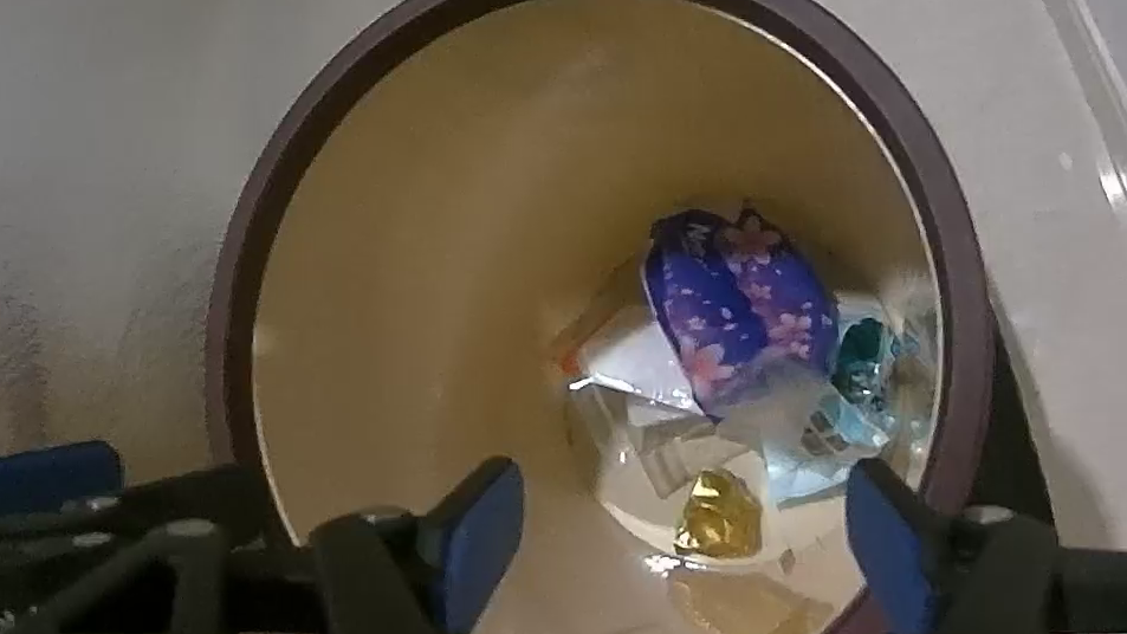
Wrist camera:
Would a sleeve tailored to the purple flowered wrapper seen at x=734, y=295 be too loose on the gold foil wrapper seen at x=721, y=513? yes
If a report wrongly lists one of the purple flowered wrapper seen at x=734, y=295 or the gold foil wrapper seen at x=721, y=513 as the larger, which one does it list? the gold foil wrapper
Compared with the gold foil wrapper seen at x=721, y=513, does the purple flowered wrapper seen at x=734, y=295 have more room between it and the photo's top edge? no
